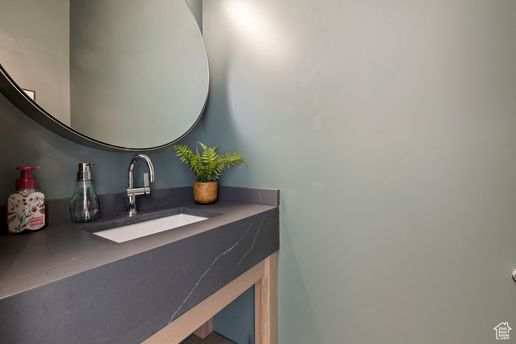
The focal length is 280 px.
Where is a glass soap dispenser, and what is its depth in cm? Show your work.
Location: (84, 196)
Edges: (83, 221), (85, 162)
Span in the image = sqrt((85 - 83)^2 + (221 - 162)^2) = 59 px
True span: about 16.6 cm
Depth = focal length * true span / span in the image = 280 * 16.6 / 59 = 78.8 cm
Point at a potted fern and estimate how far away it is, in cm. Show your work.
Location: (206, 169)
Edges: (186, 144), (215, 200)
Span in the image = sqrt((215 - 186)^2 + (200 - 144)^2) = 63 px
True span: about 23.7 cm
Depth = focal length * true span / span in the image = 280 * 23.7 / 63 = 105.3 cm
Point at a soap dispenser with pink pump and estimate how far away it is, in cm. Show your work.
Location: (26, 204)
Edges: (25, 232), (27, 166)
Span in the image = sqrt((27 - 25)^2 + (232 - 166)^2) = 66 px
True span: about 16.4 cm
Depth = focal length * true span / span in the image = 280 * 16.4 / 66 = 69.6 cm
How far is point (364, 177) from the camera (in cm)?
85.0
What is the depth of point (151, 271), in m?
0.574
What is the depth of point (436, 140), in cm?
75.6
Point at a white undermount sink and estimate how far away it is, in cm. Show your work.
Location: (148, 227)
Edges: (93, 233), (207, 217)
Span in the image = sqrt((207 - 93)^2 + (233 - 217)^2) = 115 px
True span: about 36.3 cm
Depth = focal length * true span / span in the image = 280 * 36.3 / 115 = 88.4 cm
